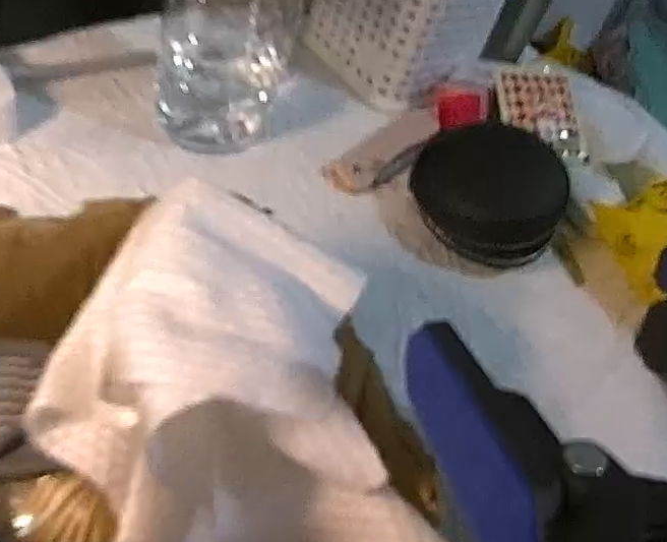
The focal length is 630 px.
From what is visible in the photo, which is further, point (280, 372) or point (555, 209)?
point (555, 209)

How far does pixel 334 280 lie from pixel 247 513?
68 millimetres

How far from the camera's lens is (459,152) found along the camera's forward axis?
1.042 ft

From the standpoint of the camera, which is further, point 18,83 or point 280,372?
point 18,83

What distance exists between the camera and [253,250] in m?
0.171

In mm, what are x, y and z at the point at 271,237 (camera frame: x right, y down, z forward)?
(-17, -10, 176)

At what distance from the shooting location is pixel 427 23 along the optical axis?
0.343 metres

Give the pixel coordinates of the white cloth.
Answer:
(228, 375)

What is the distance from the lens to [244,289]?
15.9 cm

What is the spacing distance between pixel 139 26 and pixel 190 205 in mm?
245

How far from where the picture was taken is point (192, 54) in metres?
0.270

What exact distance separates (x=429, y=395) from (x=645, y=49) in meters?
1.837

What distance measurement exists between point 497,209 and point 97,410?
217mm

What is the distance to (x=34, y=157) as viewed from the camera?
27.0 cm

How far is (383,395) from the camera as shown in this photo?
176 mm

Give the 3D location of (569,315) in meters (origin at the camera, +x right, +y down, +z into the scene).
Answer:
(0.130, 0.028, 0.324)

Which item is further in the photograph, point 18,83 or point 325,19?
point 325,19

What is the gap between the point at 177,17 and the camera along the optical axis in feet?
0.861
